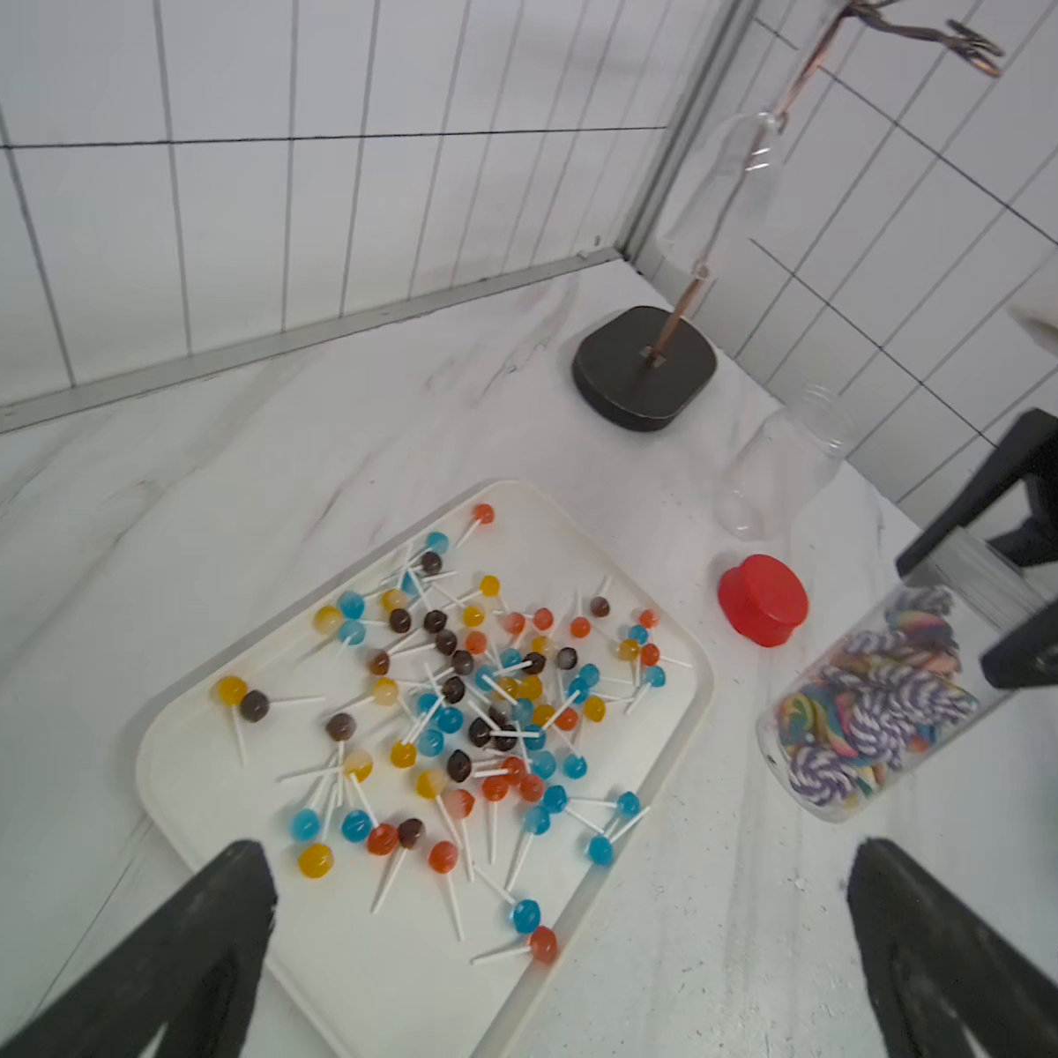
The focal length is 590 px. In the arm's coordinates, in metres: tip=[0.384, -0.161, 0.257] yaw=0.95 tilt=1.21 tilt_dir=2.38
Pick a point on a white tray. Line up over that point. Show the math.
White tray: at (375, 975)
Where the gripper would land: (363, 1004)
Gap right in the image ≈ 0.003 m
Gap up in the image ≈ 0.010 m
Image right, in the arm's axes = (cos(yaw), sin(yaw)) = (cos(0.95), sin(0.95)) = (0.582, 0.813)
Image up, in the arm's axes = (-sin(yaw), cos(yaw)) = (-0.813, 0.582)
Move = gap right * image right + gap up * image up = 0.003 * (0.582, 0.813) + 0.010 * (-0.813, 0.582) = (-0.006, 0.008) m
New position = tip + move = (0.384, -0.161) + (-0.006, 0.008) = (0.378, -0.153) m
Length of the move = sqrt((-0.006)^2 + 0.008^2) = 0.010 m
Lined up before the move (within 0.02 m)? 0.010 < 0.02, so yes
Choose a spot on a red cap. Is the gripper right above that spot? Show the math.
Red cap: at (763, 597)
Where the gripper would land: (363, 1004)
Gap right in the image ≈ 0.256 m
Gap up in the image ≈ 0.246 m
Image right, in the arm's axes = (cos(yaw), sin(yaw)) = (cos(0.95), sin(0.95)) = (0.582, 0.813)
Image up, in the arm's axes = (-sin(yaw), cos(yaw)) = (-0.813, 0.582)
Move = gap right * image right + gap up * image up = 0.256 * (0.582, 0.813) + 0.246 * (-0.813, 0.582) = (-0.051, 0.351) m
New position = tip + move = (0.384, -0.161) + (-0.051, 0.351) = (0.333, 0.190) m
Length of the move = sqrt((-0.051)^2 + 0.351^2) = 0.355 m
Lined up (within 0.02 m)? 0.355 >= 0.02, so no
